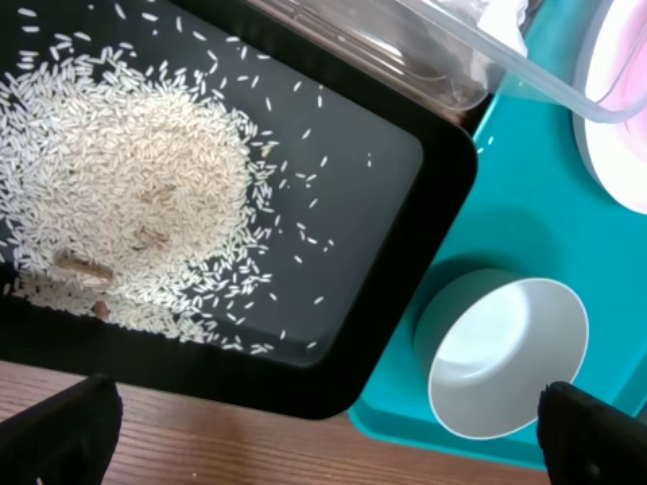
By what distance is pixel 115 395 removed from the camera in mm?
95

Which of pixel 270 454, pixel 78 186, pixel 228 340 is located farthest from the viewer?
pixel 270 454

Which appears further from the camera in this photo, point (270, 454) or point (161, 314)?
point (270, 454)

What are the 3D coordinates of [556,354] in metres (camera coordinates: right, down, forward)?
(0.167, 0.081, 0.309)

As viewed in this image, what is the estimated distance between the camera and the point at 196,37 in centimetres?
21.2

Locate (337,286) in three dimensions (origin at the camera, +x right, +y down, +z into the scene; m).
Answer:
(0.009, 0.028, 0.281)

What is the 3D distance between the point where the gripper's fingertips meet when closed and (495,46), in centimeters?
12.6

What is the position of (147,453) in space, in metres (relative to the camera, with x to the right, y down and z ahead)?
(-0.116, 0.139, 0.288)

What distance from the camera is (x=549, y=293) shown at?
0.939ft

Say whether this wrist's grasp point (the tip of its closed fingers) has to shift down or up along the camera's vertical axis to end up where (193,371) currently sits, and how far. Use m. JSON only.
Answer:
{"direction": "down", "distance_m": 0.040}

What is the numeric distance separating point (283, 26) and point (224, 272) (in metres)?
0.14

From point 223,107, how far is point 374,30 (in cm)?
8.9

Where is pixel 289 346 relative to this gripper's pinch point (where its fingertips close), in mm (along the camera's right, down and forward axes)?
(-23, 34, 192)

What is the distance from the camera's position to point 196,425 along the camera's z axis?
0.954 ft

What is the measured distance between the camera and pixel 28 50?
196 millimetres

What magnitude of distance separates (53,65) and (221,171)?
0.09m

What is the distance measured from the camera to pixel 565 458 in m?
0.09

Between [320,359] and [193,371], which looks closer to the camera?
[193,371]

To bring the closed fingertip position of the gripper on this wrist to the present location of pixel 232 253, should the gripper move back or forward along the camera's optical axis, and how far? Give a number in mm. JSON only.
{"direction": "forward", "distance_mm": 158}

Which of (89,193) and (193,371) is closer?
(89,193)

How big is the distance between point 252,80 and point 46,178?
0.11m

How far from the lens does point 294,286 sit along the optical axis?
10.71 inches

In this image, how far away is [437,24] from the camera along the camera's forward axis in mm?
143

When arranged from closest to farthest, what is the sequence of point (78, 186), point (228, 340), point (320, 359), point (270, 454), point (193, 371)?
point (78, 186)
point (193, 371)
point (228, 340)
point (320, 359)
point (270, 454)

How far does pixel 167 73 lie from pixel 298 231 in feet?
0.35

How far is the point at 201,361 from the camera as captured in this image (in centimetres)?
26.2

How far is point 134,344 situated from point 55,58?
15.0cm
